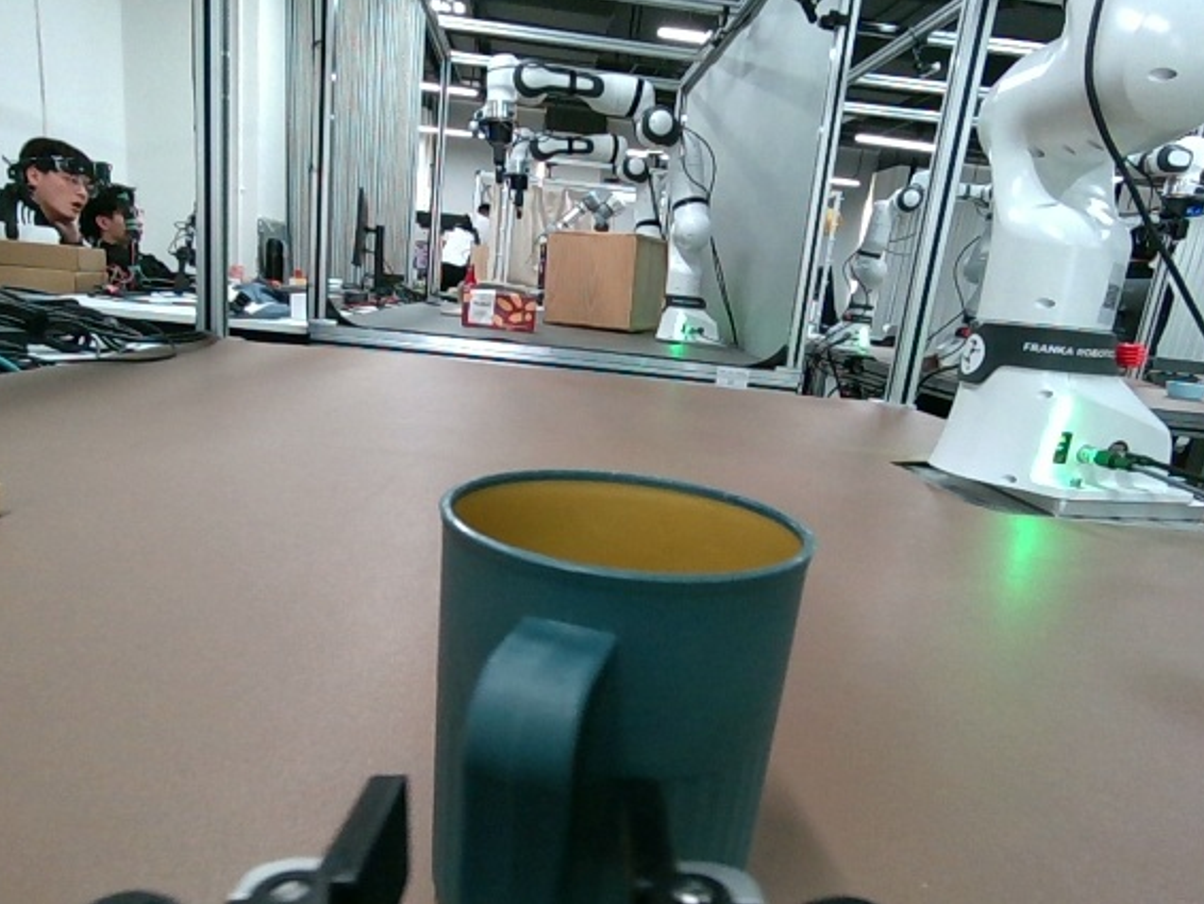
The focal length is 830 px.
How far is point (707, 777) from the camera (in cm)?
16.0
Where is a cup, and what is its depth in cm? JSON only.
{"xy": [620, 609], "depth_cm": 14.7}
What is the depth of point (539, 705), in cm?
12.9
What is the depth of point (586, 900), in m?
0.156
